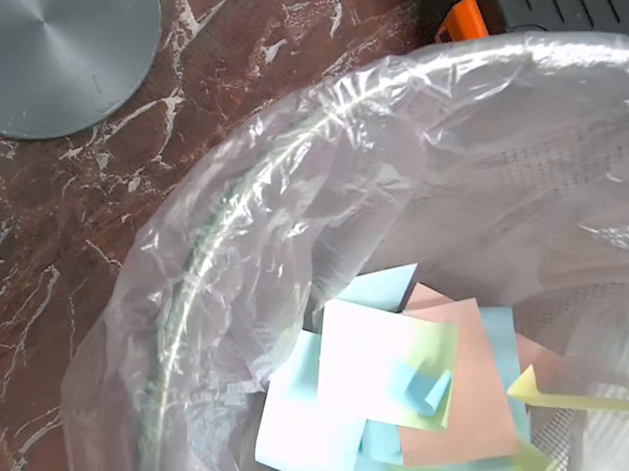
### Tell me how far into the scene the point at [365, 468] sits, measured from the camera. A rough figure will do.
331 millimeters

### Let me know the depth of the point at [47, 433]. A rough figure will do.
372 millimeters

### Guess how far the point at [581, 109] is from the lens. A rough figure will do.
211 millimeters

